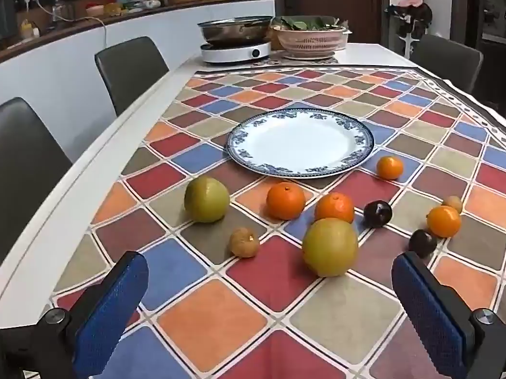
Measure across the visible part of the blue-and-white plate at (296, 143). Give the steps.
Actual size ≈ 21.3 cm
Edge pixels: (226, 142), (373, 142)
Size in pixels = 373 - 226 = 147 px
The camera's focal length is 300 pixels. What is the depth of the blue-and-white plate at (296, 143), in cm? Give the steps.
Depth = focal length * actual size / size in pixels = 300 * 21.3 / 147 = 43.5 cm
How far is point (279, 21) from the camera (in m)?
0.984
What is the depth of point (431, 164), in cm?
37.4
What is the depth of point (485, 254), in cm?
23.3
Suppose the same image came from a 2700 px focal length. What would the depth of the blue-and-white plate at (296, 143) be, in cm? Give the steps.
Depth = focal length * actual size / size in pixels = 2700 * 21.3 / 147 = 391.2 cm
